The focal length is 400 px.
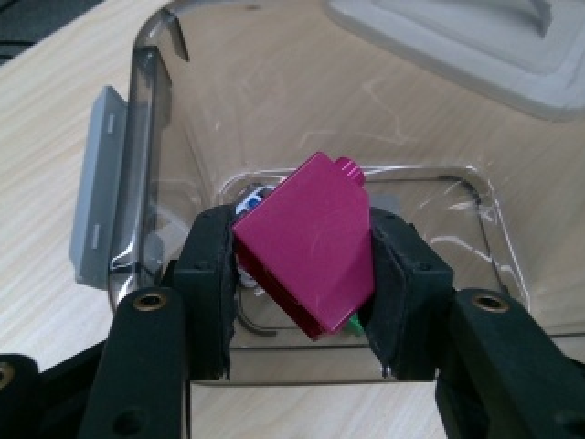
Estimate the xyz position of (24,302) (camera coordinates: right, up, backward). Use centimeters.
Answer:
(-16.8, -5.2, -23.5)

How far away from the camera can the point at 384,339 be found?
8.5cm

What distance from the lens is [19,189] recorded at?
267 mm

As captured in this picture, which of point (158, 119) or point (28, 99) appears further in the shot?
point (28, 99)

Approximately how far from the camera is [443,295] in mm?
78

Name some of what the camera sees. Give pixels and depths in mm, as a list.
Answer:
- bin (167,156): 168 mm
- magenta brick (309,240): 93 mm

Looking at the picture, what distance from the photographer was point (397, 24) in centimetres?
34.5

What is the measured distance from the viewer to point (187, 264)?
0.076 meters

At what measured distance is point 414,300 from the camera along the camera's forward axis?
7.7cm

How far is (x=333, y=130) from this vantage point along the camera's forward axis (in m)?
0.305

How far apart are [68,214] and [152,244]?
0.543ft

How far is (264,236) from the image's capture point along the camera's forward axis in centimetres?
9.2

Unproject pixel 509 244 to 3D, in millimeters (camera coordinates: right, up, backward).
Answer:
(145, -17, -277)

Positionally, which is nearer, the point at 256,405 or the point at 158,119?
the point at 158,119

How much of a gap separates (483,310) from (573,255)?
258mm

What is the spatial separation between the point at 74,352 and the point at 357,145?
9.27 inches

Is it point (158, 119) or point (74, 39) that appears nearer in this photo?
point (158, 119)

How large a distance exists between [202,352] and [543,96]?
0.343 metres
